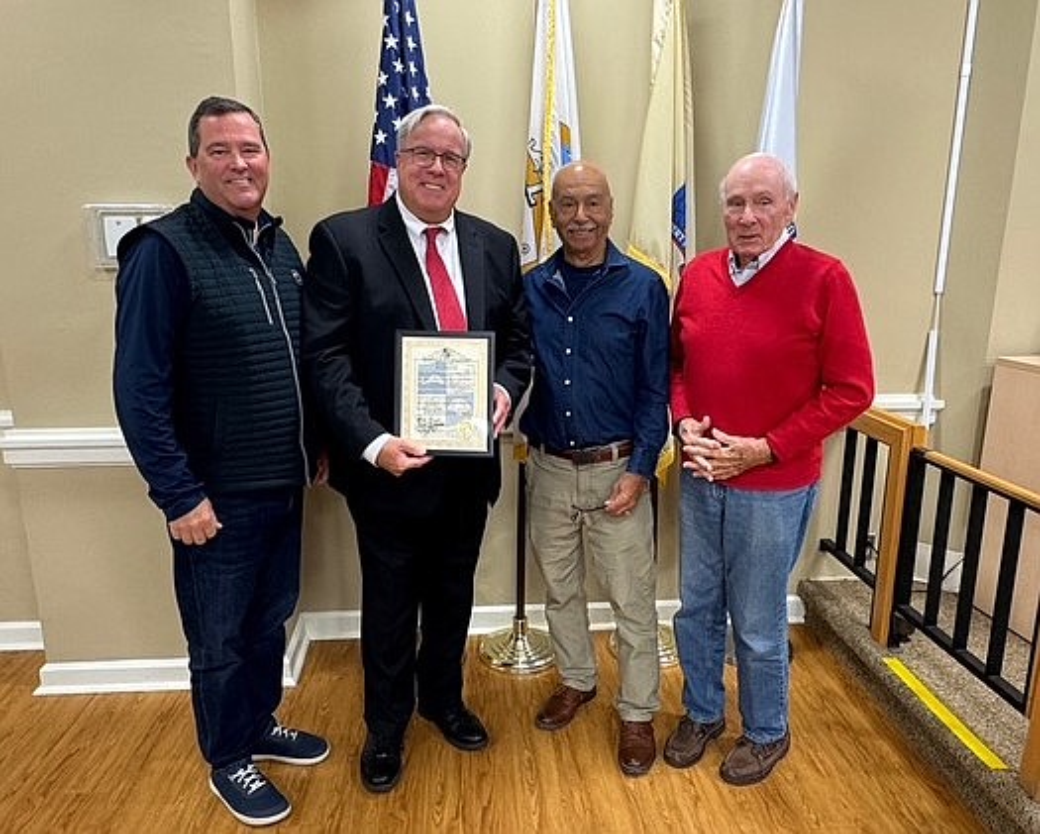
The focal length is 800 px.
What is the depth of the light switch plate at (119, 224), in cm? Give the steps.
Edge pixels: (82, 207), (172, 207)
Physical size ≈ 24.1 cm
Apparent size = 172 - 82 = 90 px
Distance from the camera = focal length * physical size / apparent size = 800 * 24.1 / 90 = 214.2 cm
